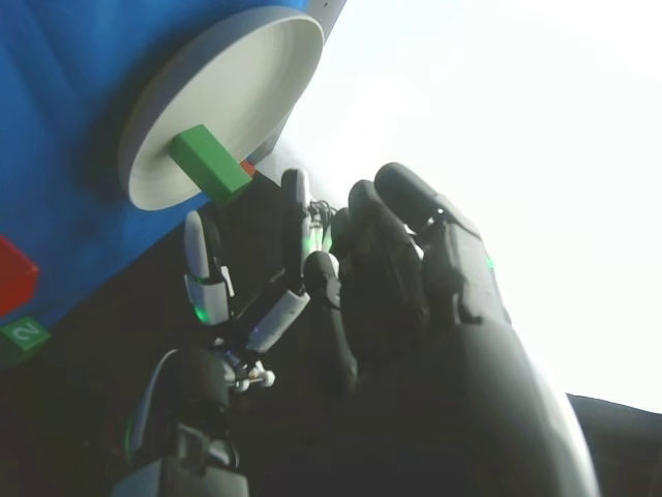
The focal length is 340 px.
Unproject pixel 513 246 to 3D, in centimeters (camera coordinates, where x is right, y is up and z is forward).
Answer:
(25.6, 2.8, 54.8)

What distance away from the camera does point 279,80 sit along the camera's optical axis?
1.082ft

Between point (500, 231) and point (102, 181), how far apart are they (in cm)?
50.7

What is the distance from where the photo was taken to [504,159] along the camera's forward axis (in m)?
0.460

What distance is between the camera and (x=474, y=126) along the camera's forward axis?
447 mm

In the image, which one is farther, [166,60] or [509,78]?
[509,78]

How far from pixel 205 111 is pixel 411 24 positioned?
262mm

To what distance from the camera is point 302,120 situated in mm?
556

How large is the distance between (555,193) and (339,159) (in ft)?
1.090

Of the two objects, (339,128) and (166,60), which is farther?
(339,128)

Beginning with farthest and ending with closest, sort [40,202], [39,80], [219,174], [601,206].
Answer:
[601,206] > [219,174] > [40,202] > [39,80]

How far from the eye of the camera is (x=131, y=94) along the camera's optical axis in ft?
0.616

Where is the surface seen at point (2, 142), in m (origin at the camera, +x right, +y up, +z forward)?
(-0.157, 0.055, 0.147)

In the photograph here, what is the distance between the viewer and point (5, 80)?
12.6 cm

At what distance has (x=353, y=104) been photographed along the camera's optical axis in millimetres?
494

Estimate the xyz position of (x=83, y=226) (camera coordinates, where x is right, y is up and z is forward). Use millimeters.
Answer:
(-214, 30, 266)

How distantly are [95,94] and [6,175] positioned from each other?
59 mm

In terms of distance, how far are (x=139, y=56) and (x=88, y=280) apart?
0.298 metres

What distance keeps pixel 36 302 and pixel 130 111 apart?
0.240m

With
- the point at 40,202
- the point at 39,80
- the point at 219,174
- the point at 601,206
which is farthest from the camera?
the point at 601,206

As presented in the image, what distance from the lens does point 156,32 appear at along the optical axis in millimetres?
166

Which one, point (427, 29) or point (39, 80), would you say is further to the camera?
point (427, 29)

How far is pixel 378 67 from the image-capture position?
1.443ft
